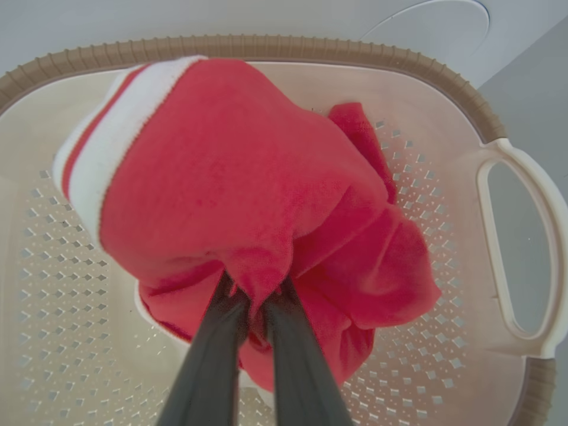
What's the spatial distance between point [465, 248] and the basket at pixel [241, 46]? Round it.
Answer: The distance is about 6 inches.
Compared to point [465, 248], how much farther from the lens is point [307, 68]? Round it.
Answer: That's about 1 inch.
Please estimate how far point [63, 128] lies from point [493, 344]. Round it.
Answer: I'd say 11 inches.
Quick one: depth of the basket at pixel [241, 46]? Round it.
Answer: Around 6 inches.
